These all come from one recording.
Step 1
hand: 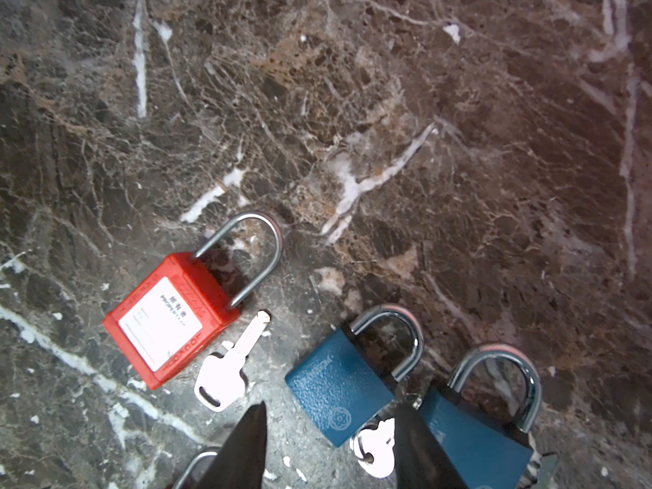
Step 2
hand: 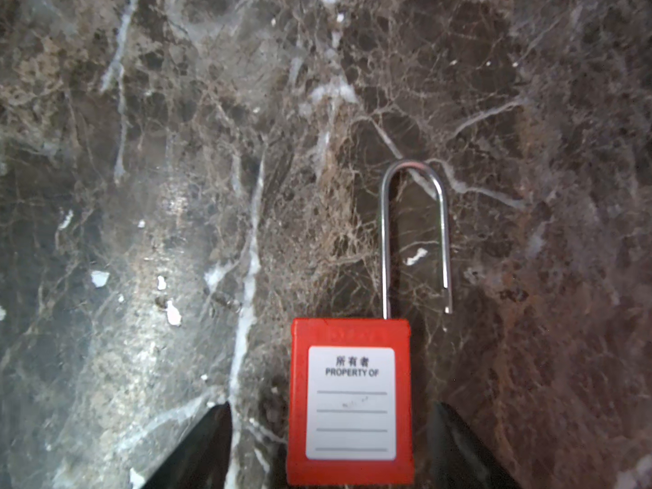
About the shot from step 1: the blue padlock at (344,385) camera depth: 133 millimeters
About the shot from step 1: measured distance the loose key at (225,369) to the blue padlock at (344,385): 61 millimeters
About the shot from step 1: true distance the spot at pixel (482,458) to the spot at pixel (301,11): 204 millimeters
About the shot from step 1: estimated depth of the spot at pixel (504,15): 140 millimeters
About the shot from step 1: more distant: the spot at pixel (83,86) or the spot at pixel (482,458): the spot at pixel (83,86)
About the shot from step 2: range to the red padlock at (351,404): 96 millimeters
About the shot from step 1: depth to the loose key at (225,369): 153 millimeters
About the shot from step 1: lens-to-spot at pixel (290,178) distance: 151 millimeters
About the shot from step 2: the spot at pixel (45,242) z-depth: 119 millimeters
